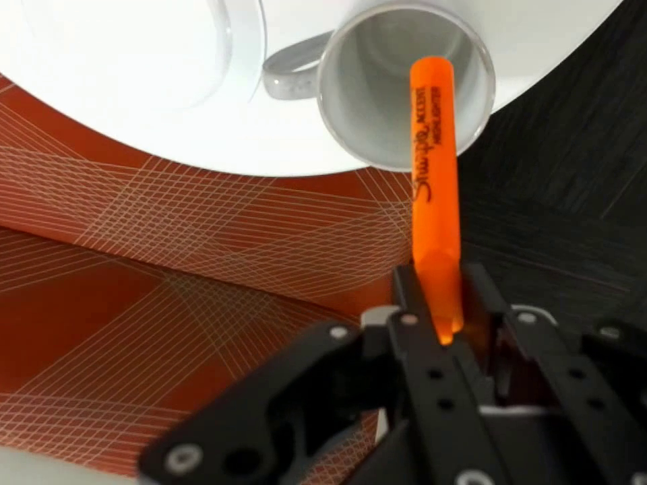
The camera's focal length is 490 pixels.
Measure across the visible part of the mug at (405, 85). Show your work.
Actual size ≈ 12.0 cm
Edge pixels: (264, 85), (495, 85)
Size in the image = 495 - 264 = 231 px
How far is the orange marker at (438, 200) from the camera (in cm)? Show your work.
Actual size ≈ 1.6 cm
Edge pixels: (413, 201), (457, 200)
Size in the image = √((457 - 413)² + (201 - 200)²) = 44 px
Depth = focal length × actual size / size in the image = 490 × 1.6 / 44 = 17.8 cm
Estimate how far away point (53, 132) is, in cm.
75.8
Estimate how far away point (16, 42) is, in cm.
38.9
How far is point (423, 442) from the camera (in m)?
0.077
